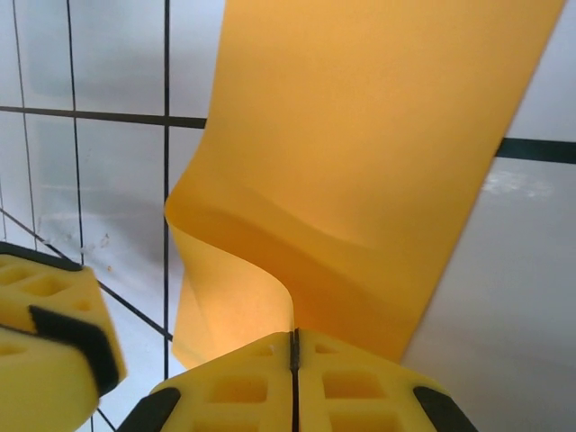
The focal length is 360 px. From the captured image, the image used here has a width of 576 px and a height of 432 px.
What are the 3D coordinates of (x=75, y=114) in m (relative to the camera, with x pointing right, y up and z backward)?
(-0.126, 0.062, -0.209)

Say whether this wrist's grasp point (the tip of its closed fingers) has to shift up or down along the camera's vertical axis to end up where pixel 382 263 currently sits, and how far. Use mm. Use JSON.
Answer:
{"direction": "up", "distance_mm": 23}

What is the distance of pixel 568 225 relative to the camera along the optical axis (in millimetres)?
67

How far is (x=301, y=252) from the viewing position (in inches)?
4.32

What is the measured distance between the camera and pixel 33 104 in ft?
0.838

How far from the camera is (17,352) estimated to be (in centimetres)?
7.0

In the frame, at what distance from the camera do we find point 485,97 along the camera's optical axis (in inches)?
2.87

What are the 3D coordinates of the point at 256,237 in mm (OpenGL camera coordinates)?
(-11, -6, -122)

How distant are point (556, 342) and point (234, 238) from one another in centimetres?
9.5

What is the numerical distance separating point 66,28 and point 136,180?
10.9cm

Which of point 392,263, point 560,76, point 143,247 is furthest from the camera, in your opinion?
point 143,247

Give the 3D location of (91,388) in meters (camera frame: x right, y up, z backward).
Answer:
(-0.041, -0.035, -0.073)

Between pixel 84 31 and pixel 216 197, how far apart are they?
13.4 centimetres

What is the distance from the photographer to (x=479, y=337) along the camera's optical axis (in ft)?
0.262

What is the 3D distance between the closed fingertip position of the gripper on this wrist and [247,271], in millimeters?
40

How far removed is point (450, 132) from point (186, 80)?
0.101m

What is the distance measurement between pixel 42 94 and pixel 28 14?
5.3cm

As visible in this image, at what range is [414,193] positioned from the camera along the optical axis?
8.5cm

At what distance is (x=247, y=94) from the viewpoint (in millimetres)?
116

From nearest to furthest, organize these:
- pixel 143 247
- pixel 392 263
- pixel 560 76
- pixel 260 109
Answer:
1. pixel 560 76
2. pixel 392 263
3. pixel 260 109
4. pixel 143 247

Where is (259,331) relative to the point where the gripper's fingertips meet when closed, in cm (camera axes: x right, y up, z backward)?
(-1.2, -0.5, -3.2)

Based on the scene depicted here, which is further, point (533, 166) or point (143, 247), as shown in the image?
point (143, 247)

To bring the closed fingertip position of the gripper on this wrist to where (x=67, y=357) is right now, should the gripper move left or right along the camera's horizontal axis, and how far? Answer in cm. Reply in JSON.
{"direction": "left", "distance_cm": 4.6}

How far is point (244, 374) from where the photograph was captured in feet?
0.231

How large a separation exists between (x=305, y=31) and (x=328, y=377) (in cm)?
8.9

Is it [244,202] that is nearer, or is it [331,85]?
[331,85]

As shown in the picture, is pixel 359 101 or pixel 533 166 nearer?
pixel 533 166
